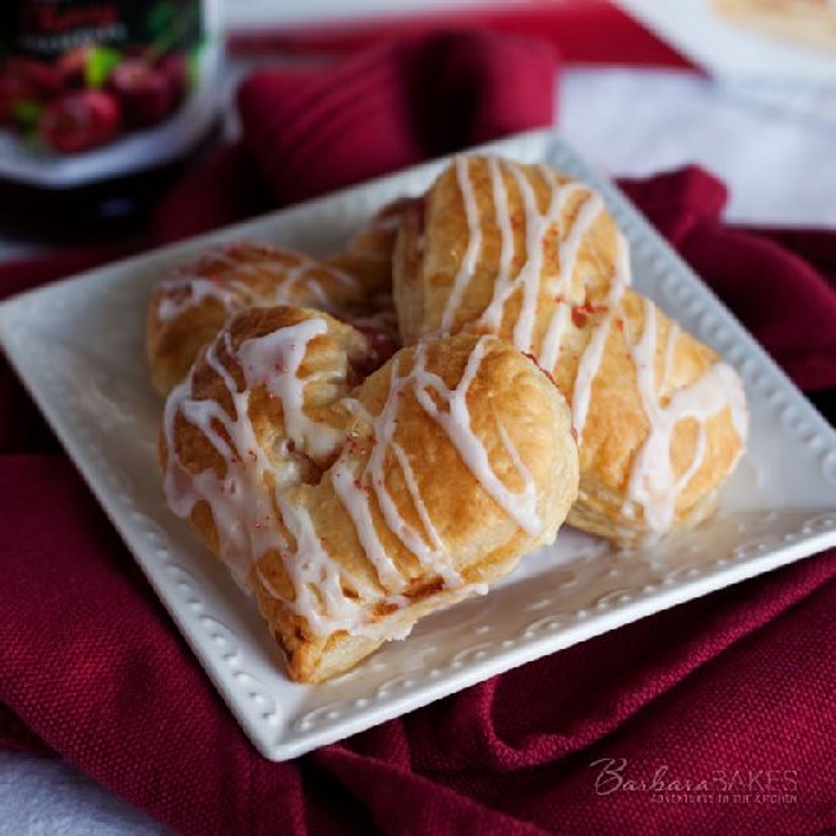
Looking at this photo, what's the depth of the surface at (108, 336)?
Approx. 20.3 in
Compute the depth of the golden puff pastry near (364, 475) in camera coordinates.
Approx. 16.9 in
Using depth, how far is the surface at (108, 336) from the surface at (359, 204)?
Approx. 3.0 in
Report the depth value at the surface at (441, 274).
Approx. 18.4 in
From where this photo was taken, how far away is the surface at (359, 204)?
Approx. 21.5 in
